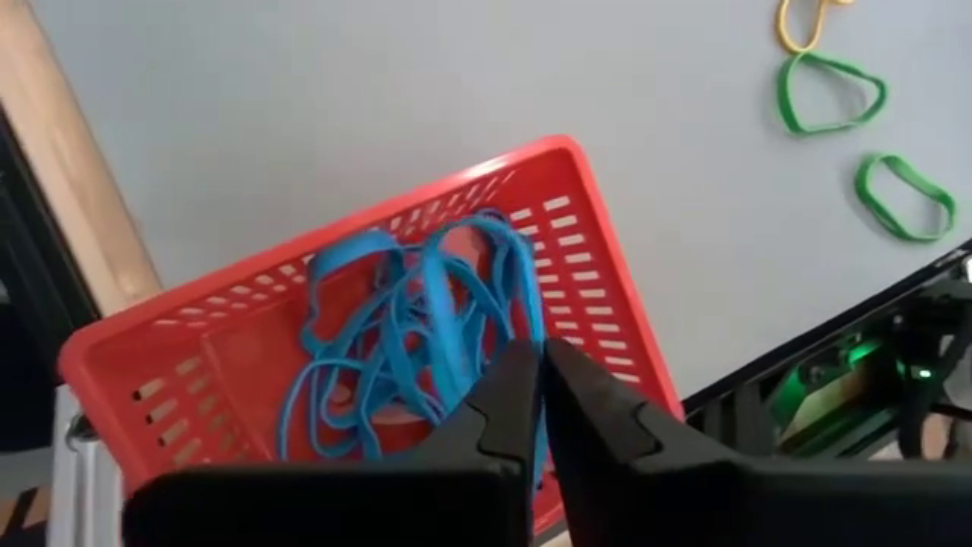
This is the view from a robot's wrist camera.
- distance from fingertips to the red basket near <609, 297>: 6.9 centimeters.
